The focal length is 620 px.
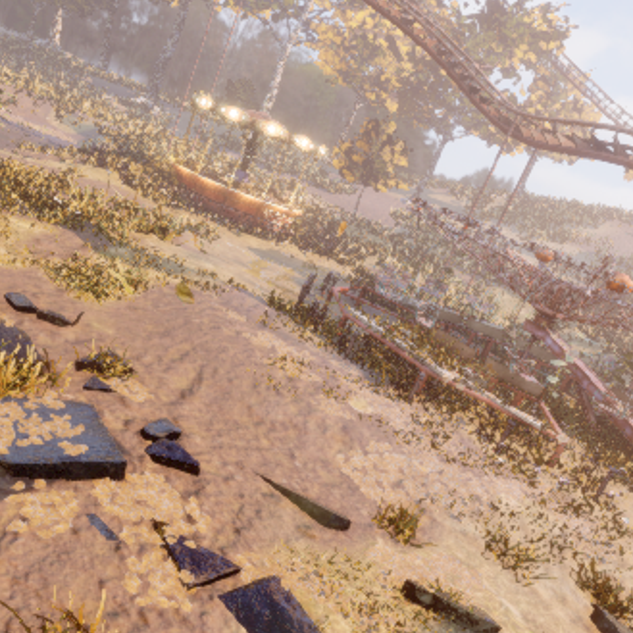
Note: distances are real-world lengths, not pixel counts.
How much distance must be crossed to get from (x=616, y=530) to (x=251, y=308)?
9129mm

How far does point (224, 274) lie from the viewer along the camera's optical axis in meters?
18.5

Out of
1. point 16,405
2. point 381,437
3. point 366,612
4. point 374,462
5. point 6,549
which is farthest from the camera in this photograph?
point 381,437

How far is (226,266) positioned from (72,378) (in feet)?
36.6

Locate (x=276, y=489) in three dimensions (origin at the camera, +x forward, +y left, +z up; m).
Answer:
(8.24, 0.58, -2.37)

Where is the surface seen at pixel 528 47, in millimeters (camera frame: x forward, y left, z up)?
(57428, -18293, 23529)

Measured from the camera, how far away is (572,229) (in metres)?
64.3

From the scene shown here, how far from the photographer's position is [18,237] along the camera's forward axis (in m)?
13.6

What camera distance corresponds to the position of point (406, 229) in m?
51.5

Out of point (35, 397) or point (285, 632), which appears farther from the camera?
point (35, 397)

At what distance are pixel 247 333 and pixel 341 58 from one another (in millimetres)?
61115

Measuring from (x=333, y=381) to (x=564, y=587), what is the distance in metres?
5.46

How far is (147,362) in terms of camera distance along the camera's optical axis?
10495 mm

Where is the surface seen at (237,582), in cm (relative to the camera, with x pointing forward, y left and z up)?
(617, 83, -275)

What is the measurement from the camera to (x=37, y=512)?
5.79 meters

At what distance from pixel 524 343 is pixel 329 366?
11.0 metres

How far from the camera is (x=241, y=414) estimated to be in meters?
10.0

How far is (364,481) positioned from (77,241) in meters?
9.96

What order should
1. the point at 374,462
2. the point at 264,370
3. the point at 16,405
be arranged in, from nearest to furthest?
the point at 16,405, the point at 374,462, the point at 264,370

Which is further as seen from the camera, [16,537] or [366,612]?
[366,612]

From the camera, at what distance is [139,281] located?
47.7ft

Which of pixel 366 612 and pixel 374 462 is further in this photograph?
pixel 374 462

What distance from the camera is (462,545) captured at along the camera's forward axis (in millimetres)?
8924
